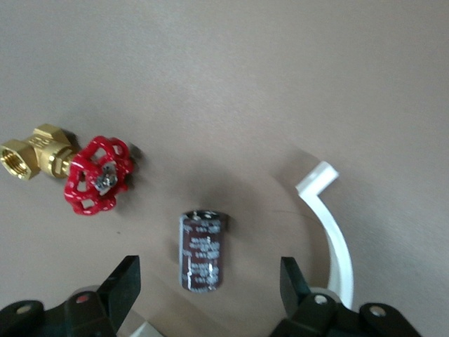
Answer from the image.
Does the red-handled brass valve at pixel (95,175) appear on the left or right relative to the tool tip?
The red-handled brass valve at pixel (95,175)? left.
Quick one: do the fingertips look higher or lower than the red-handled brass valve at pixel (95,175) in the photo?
In the photo, the fingertips appear lower than the red-handled brass valve at pixel (95,175).
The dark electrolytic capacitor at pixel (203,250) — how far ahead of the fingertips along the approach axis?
0.005 m forward.
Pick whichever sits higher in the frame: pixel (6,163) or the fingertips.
In the frame, pixel (6,163) appears higher than the fingertips.
